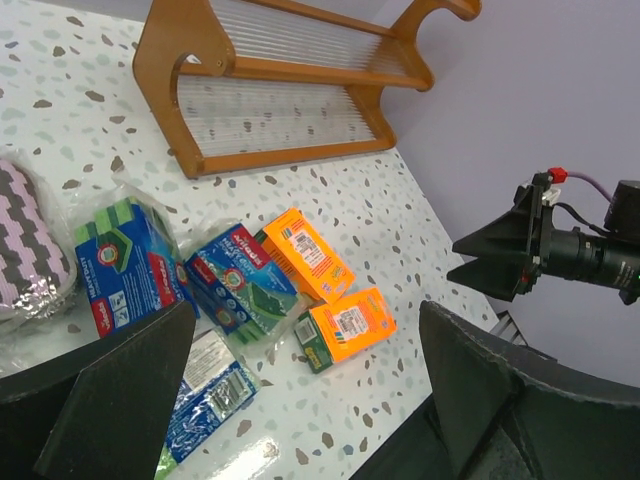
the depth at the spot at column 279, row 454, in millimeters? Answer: The depth is 415mm.
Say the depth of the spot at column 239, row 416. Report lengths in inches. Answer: Roughly 16.1in from the viewpoint.
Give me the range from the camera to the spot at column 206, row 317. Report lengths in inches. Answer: I'd estimate 17.2in.
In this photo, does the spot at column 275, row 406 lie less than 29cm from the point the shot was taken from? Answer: no
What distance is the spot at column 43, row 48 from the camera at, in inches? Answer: Roughly 18.3in from the viewpoint.
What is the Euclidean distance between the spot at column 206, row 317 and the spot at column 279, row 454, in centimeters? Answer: Estimated: 16.8cm.
